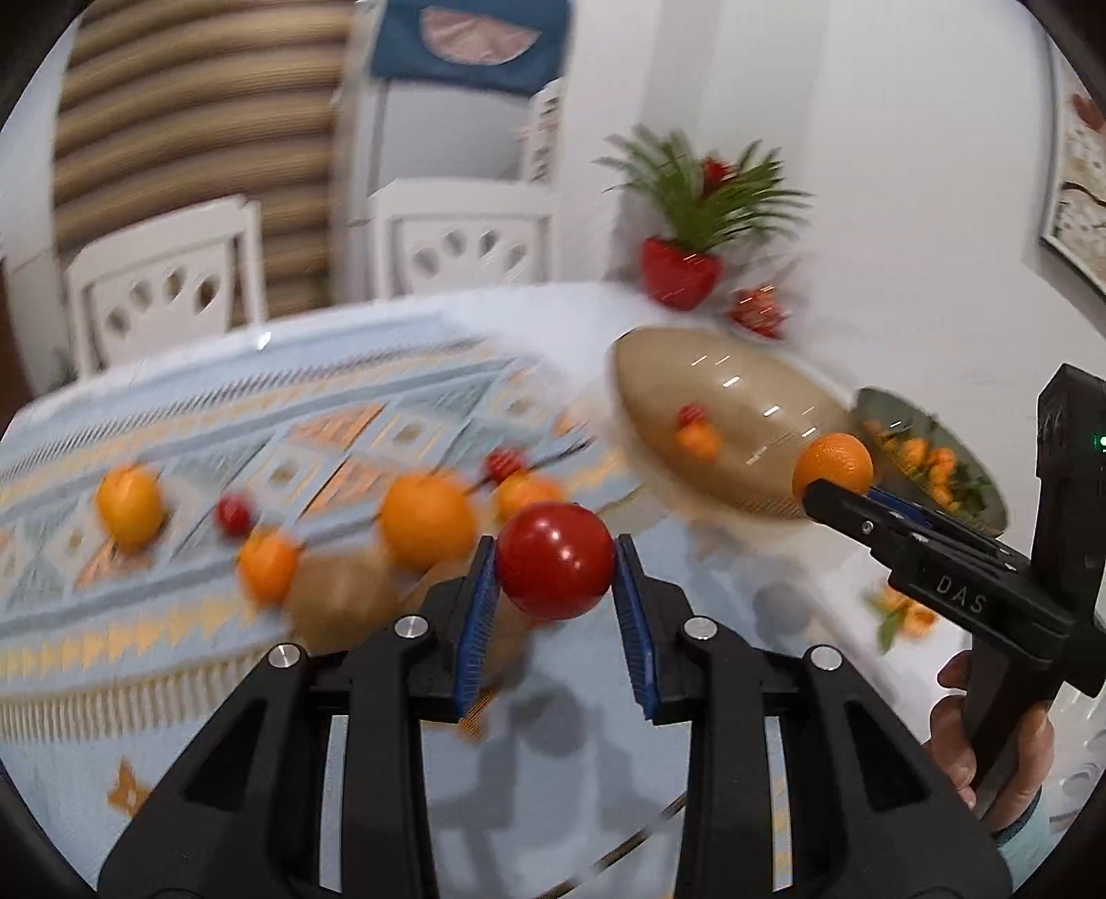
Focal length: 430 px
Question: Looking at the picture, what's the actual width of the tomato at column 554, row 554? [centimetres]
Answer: Roughly 3.1 cm.

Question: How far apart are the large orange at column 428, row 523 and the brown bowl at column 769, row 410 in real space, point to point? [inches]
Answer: Roughly 15.0 in.

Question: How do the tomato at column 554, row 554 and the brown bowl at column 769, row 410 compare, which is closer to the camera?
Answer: The tomato.

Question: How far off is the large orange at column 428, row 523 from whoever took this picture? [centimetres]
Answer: Roughly 20.1 cm.

